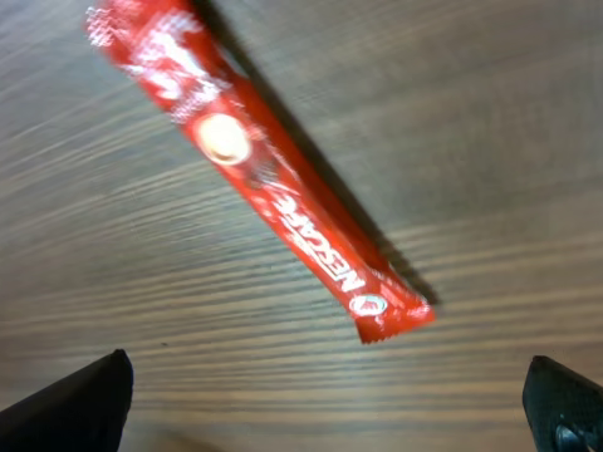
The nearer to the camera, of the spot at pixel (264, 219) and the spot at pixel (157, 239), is the spot at pixel (264, 219).
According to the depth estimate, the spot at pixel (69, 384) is 7.8 cm from the camera.
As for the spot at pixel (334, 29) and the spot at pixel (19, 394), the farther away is the spot at pixel (19, 394).
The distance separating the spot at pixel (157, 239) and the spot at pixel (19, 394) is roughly 25.2 cm.
